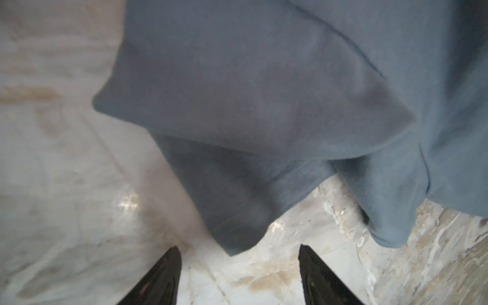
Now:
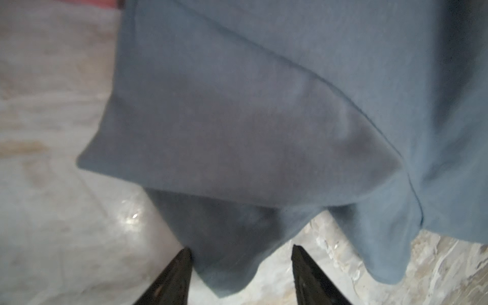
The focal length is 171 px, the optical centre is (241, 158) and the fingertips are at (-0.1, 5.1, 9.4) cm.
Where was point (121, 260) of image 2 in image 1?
[135, 215]
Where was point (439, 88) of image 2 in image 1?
[454, 52]
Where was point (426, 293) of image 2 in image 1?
[425, 263]
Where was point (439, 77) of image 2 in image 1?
[455, 39]
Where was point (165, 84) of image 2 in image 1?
[175, 34]
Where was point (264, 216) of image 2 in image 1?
[274, 177]
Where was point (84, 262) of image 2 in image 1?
[99, 215]
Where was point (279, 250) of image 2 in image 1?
[288, 213]
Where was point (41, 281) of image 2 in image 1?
[58, 232]
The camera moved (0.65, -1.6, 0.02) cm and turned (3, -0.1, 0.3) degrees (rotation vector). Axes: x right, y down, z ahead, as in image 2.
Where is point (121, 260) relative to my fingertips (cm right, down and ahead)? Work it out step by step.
Match in image 1: (135, 215)
Lens distortion: small
Without the rotation = (135, 215) rotated by (-3, 0.1, -0.3) degrees = (134, 226)
Disparity in y = 226 - 260 = -34 px
Pixels from centre = 226 - 158 = 68 px
Depth = (focal length × move down - pixels from centre × move ahead) / disparity = (171 × (-1.6) - 68 × 0.02) / (-34) = (-273.6 - 1.36) / (-34) = -274.96 / (-34) = 8.1 cm
Right of the camera ≈ -5.7 cm
Down from the camera ≈ 4.5 cm
Offset = (right, down, depth) - fingertips = (-5.7, 4.5, 8.1) - (-0.1, 5.1, 9.4) = (-5.6, -0.6, -1.3) cm
Between the fingers? no
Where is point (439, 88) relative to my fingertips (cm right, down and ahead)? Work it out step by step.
Match in image 1: (454, 52)
Lens distortion: small
Without the rotation = (454, 52) rotated by (-3, 0.1, -0.3) degrees = (448, 63)
Disparity in y = 63 - 88 = -25 px
Pixels from centre = 63 - 158 = -95 px
Depth = (focal length × move down - pixels from centre × move ahead) / disparity = (171 × (-1.6) - (-95) × 0.02) / (-25) = (-273.6 - (-1.9)) / (-25) = -271.7 / (-25) = 10.9 cm
Right of the camera ≈ 12.6 cm
Down from the camera ≈ -4.2 cm
Offset = (right, down, depth) - fingertips = (12.6, -4.2, 10.9) - (-0.1, 5.1, 9.4) = (12.7, -9.3, 1.5) cm
Between the fingers? no
